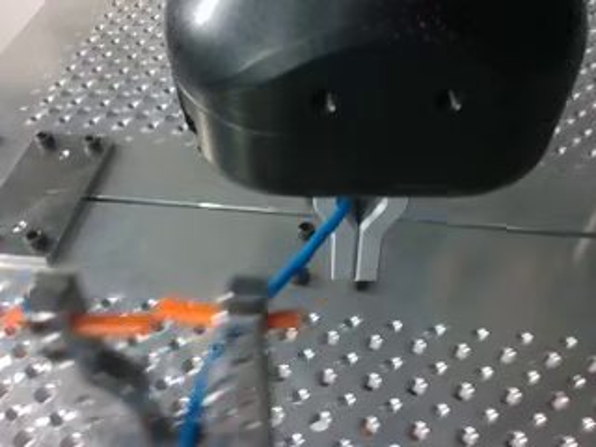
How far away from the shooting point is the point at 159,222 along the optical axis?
1.040ft

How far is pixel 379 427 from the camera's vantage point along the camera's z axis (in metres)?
0.23

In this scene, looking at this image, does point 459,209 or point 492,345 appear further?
point 459,209

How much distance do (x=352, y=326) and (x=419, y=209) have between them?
89 millimetres

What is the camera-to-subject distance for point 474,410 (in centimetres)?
23.7

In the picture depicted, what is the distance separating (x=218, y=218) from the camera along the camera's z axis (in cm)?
31.7

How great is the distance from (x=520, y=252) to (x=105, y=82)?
30.3 cm

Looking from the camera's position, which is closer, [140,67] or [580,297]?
[580,297]

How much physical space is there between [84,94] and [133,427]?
350 millimetres

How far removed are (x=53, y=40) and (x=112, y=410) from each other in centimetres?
43.1

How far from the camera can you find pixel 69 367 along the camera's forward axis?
0.276 ft

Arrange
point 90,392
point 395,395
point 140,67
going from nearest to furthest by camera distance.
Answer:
point 90,392 < point 395,395 < point 140,67

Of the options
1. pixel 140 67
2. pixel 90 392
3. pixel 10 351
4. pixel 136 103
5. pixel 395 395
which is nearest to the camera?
pixel 90 392

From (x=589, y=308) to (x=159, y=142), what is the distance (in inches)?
10.45

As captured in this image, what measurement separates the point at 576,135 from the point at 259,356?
344 millimetres

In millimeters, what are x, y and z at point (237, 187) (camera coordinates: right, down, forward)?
(-36, -21, 335)

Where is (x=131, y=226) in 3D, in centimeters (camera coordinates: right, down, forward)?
(-9.2, 0.2, 31.5)

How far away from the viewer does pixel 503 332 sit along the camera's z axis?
263 millimetres

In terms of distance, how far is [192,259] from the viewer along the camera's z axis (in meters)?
0.30

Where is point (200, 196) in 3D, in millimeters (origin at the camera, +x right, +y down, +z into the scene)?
(-57, -16, 331)

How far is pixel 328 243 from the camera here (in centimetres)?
30.1

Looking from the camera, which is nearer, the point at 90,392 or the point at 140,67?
the point at 90,392

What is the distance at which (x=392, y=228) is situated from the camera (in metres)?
0.31
